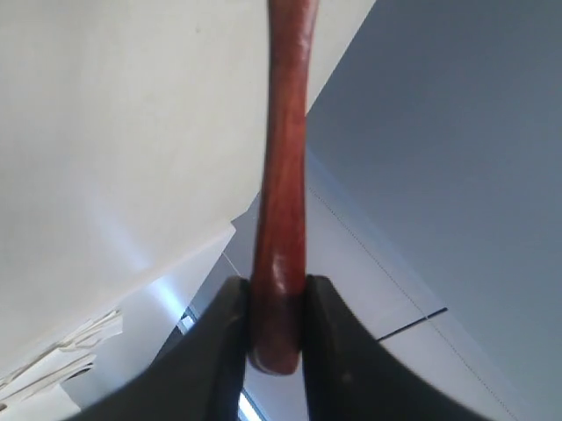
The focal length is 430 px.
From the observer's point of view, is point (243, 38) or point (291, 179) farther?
point (243, 38)

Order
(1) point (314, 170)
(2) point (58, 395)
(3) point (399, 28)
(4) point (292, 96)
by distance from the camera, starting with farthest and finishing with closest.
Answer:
(1) point (314, 170)
(3) point (399, 28)
(2) point (58, 395)
(4) point (292, 96)

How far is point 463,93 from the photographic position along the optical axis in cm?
65.8

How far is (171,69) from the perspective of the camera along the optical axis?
271 mm

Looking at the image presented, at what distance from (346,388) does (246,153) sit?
425mm

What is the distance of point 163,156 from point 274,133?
271 mm

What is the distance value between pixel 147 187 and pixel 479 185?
553mm

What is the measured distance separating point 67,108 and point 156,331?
0.814 m

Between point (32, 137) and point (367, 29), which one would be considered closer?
point (32, 137)

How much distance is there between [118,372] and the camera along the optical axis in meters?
1.039

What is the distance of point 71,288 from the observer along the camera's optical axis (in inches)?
17.53

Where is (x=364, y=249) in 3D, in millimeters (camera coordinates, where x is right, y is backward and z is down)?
(196, -1001, 132)

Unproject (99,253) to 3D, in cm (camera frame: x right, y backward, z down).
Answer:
(-17.5, -42.4, 5.9)

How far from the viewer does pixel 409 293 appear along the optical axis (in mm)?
962

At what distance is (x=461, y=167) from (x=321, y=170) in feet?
1.073

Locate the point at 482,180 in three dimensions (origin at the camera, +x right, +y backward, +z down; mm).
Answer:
(327, -704, -20)

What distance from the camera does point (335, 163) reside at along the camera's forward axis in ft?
3.053

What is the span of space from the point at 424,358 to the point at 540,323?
36.1cm

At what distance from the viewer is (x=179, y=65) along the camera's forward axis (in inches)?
10.77

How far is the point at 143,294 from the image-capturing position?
625 millimetres

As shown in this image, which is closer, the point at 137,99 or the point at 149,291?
the point at 137,99

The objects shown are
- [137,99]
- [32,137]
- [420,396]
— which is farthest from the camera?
[137,99]

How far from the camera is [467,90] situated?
2.135 feet
